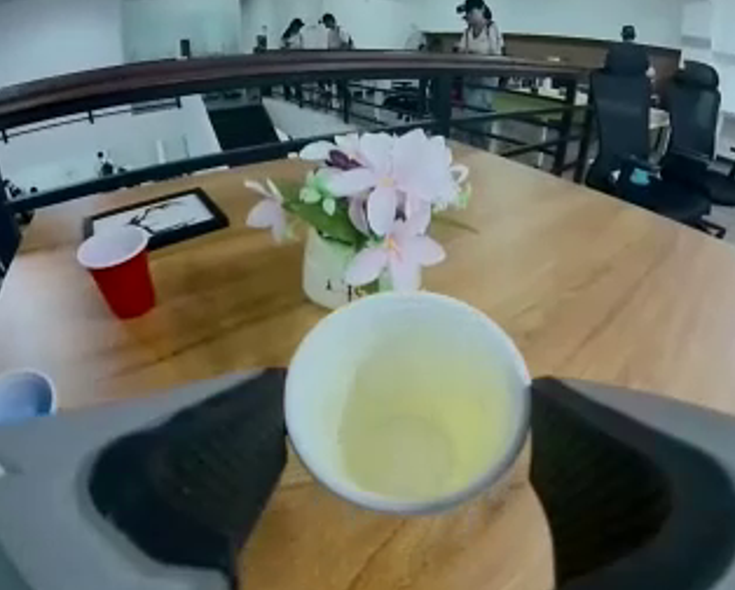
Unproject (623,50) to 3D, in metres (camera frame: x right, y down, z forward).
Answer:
(1.293, -1.160, 1.211)

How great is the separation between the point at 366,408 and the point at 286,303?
288mm

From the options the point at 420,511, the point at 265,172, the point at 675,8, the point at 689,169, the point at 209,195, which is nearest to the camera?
the point at 420,511

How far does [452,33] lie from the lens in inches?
201.32

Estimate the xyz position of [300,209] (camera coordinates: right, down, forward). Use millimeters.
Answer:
(-56, -69, 286)

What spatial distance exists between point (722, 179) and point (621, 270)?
6.955ft

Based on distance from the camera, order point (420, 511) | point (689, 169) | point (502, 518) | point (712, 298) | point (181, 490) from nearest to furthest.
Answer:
point (181, 490)
point (420, 511)
point (502, 518)
point (712, 298)
point (689, 169)

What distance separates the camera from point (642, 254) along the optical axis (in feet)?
1.473

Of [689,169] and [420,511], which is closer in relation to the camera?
[420,511]

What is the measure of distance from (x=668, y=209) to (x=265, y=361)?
182.9 cm

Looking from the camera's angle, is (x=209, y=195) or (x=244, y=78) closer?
(x=209, y=195)

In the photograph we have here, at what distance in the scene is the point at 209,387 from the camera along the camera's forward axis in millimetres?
84

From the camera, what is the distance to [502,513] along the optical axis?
21.7cm

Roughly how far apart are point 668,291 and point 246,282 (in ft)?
1.753

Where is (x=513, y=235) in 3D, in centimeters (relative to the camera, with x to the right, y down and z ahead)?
(22.0, -8.4, 50.0)

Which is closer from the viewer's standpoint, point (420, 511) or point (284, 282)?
point (420, 511)

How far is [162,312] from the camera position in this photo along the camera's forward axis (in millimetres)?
367

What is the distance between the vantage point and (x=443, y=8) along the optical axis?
4.976m

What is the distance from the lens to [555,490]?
8.0cm

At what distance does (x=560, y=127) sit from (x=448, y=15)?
16.855 ft

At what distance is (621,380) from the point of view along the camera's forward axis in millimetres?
290

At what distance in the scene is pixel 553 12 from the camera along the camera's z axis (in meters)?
3.715

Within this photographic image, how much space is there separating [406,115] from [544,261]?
10.908ft
